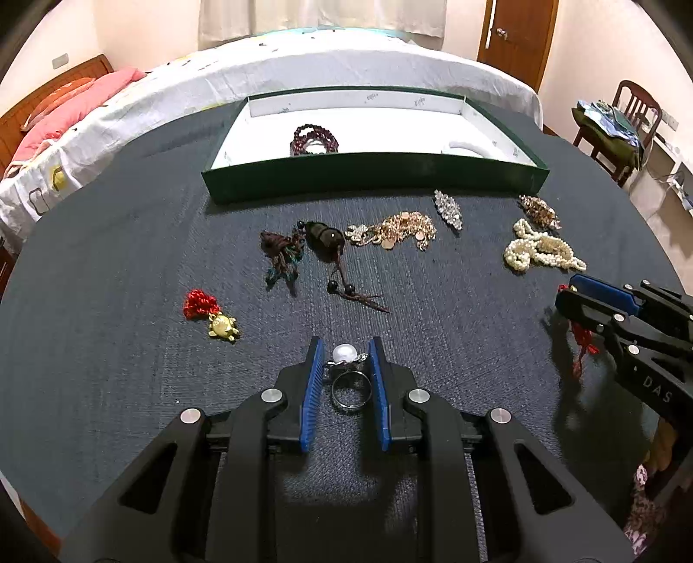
What is the depth value of the point at column 214, row 182? Use millimeters.
177 mm

Depth to the point at column 455, row 203, please. Use millimeters.
187 mm

Compare the point at column 297, row 213 with the point at column 446, row 369: which one is closer to the camera?
the point at column 446, row 369

So how far is the point at column 455, row 203 from the point at column 214, row 182? Use millimeters.
186 mm

